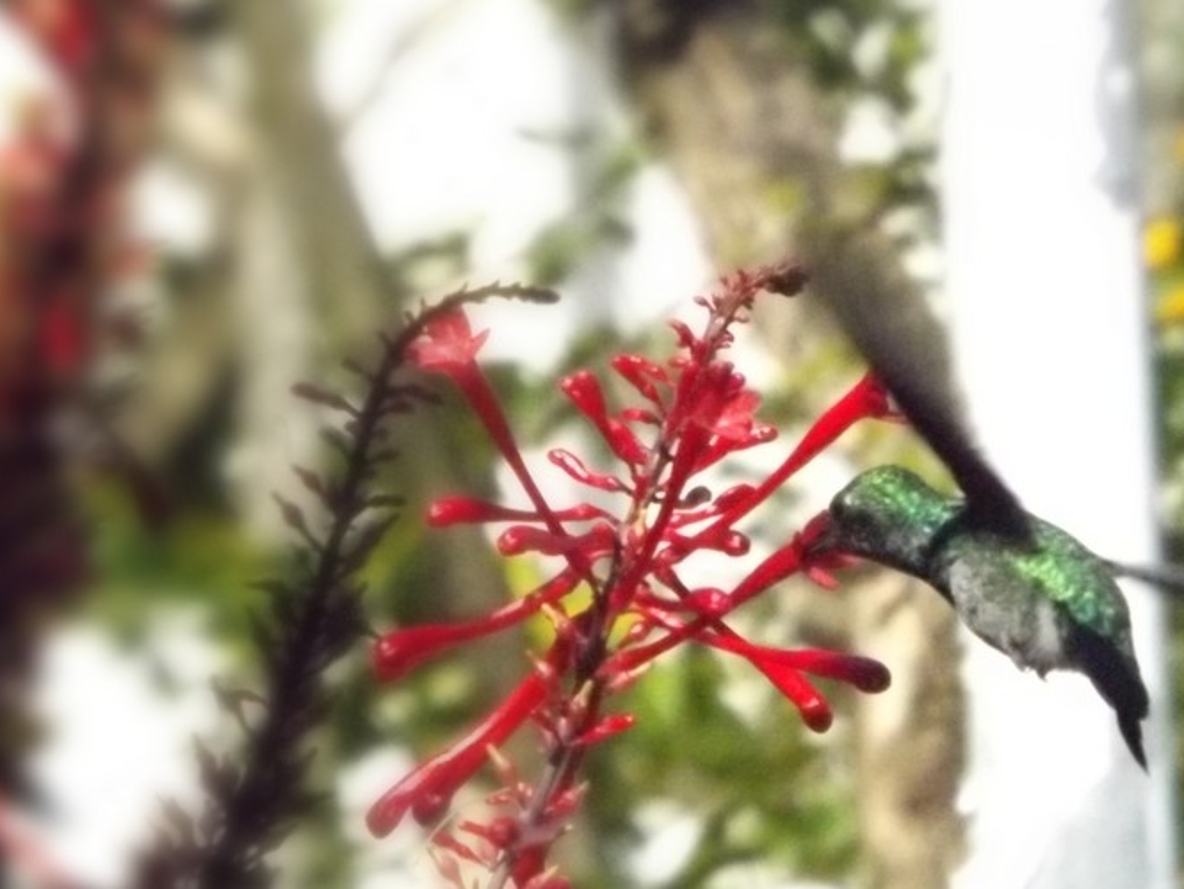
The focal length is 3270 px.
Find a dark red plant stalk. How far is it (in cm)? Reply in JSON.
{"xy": [579, 672], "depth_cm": 39.7}
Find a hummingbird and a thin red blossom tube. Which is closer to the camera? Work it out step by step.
Hummingbird: pixel (980, 524), depth: about 54.2 cm
Thin red blossom tube: pixel (714, 606), depth: about 42.5 cm
Compare the depths: 42.5 < 54.2
Closer to the camera: thin red blossom tube
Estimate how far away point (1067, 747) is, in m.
0.547
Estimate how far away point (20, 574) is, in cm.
56.0
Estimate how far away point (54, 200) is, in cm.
57.3
